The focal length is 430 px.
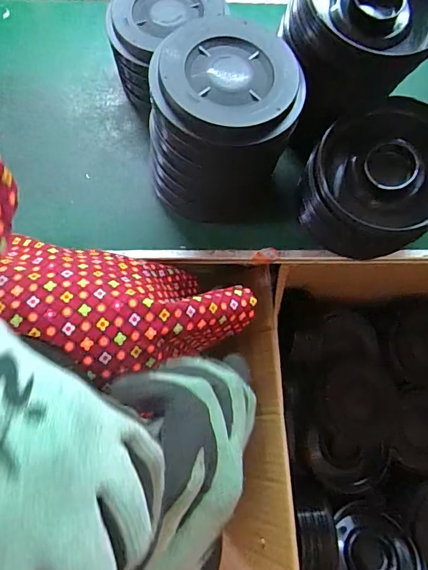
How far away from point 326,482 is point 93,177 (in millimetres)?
510

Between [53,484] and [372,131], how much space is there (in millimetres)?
379

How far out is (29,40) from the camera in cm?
50.3

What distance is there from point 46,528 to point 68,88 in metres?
0.49

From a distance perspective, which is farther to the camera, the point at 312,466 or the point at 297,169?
the point at 312,466

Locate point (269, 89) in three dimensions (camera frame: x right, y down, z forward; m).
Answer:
(0.043, -0.152, 0.322)

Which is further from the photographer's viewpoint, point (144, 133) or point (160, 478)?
point (144, 133)

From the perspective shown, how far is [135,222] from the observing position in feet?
1.45

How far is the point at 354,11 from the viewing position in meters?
0.35

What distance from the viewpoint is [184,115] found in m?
0.31

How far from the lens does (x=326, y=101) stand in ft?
1.27

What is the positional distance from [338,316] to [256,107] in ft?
1.40

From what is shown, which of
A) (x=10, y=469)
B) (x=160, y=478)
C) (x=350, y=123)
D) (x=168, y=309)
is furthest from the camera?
(x=350, y=123)

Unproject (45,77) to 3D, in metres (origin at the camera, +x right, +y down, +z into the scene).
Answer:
(-0.199, -0.245, 0.491)

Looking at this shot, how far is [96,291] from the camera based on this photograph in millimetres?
301

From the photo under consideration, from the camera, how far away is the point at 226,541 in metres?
0.48

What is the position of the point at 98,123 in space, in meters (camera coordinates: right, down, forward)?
(-0.129, -0.181, 0.467)

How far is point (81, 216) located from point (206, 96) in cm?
19.7

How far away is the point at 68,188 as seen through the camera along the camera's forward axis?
1.484ft

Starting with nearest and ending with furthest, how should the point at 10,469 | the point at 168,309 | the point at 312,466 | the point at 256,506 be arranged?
the point at 10,469 < the point at 168,309 < the point at 256,506 < the point at 312,466

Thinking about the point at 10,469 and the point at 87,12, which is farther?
the point at 87,12

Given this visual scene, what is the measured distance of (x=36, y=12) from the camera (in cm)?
50.8

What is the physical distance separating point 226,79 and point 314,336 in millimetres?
429
